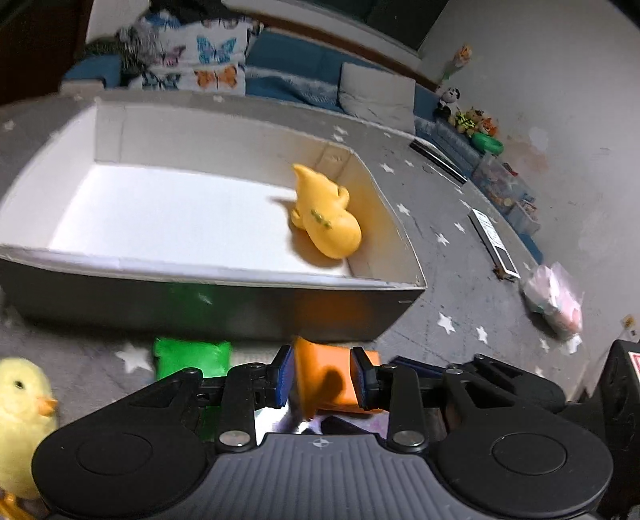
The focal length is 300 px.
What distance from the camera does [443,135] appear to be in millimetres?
2038

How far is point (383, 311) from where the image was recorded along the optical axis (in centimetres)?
19.6

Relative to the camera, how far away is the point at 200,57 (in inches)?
41.21

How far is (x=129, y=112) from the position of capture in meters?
0.20

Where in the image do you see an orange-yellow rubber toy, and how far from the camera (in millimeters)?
(324, 224), 233 millimeters

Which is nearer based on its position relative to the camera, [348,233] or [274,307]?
[274,307]

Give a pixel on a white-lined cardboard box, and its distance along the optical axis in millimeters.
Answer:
(216,276), 131 millimeters

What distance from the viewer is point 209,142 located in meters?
0.25

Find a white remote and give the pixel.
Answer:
(494, 240)

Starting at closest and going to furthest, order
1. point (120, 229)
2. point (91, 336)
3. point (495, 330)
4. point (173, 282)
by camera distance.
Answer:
1. point (173, 282)
2. point (91, 336)
3. point (120, 229)
4. point (495, 330)

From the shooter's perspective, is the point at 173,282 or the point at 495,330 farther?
the point at 495,330

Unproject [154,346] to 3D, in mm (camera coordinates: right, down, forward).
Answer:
(-106, 41, 163)

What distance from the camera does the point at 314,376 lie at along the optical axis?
0.16 meters

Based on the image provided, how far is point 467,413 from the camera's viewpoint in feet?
0.22

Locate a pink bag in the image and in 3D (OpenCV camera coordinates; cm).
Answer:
[556, 300], at (35.2, 2.9, 34.4)

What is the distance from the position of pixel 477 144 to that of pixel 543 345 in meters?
2.04

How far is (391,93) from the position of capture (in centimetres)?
172.4

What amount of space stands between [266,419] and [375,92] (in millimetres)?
2085

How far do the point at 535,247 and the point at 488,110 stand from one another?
3.865 feet

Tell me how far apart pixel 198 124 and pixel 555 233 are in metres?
2.19

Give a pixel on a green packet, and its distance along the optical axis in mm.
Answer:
(192, 356), 152 mm

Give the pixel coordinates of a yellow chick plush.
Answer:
(20,404)

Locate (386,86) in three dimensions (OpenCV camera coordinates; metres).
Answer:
(0.441, -1.340, 1.693)
